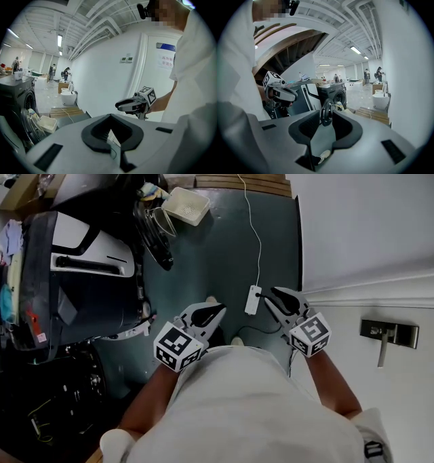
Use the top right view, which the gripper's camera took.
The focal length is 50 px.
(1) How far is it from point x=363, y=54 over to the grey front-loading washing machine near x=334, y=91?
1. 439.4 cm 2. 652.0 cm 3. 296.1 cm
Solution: 1.
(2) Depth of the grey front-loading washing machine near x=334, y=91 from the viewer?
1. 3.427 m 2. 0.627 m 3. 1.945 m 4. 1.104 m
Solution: 4.
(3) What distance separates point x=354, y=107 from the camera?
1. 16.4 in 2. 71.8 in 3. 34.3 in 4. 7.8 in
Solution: 2.
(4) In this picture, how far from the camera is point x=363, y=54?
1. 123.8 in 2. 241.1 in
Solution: 1.
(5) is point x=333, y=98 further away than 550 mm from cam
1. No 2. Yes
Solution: 2.
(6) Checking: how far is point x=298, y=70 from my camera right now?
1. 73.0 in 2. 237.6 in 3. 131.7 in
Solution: 1.
